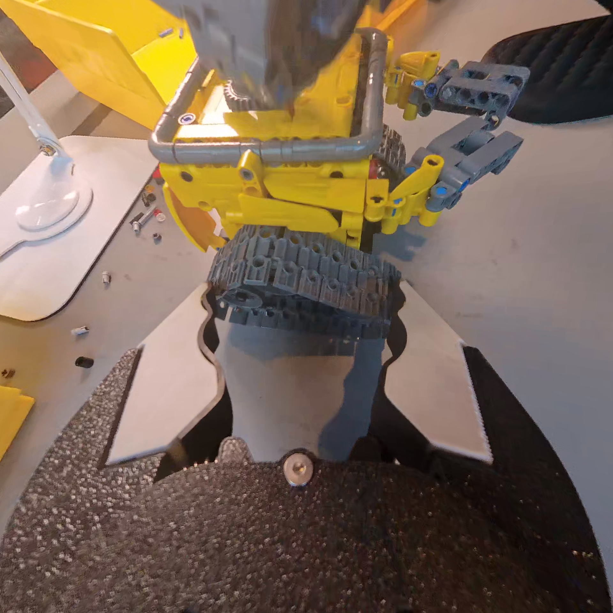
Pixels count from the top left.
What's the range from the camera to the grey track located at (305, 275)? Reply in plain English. The depth of the grey track located at (305, 275) is 11.3 cm.
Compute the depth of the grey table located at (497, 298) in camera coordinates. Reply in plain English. The range from the camera to the grey table located at (497, 298) is 17.9 cm.
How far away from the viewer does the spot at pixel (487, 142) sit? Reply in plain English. The distance between the lens and the spot at pixel (487, 142) is 11.2 cm.
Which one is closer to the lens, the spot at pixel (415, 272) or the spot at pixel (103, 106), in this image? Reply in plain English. Comparing the spot at pixel (415, 272) and the spot at pixel (103, 106), the smaller distance from the camera belongs to the spot at pixel (415, 272).
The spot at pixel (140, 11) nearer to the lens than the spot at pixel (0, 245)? No.
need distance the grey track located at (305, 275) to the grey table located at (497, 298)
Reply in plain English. Going straight from the grey track located at (305, 275) to the grey table located at (497, 298) covers 14.9 cm.
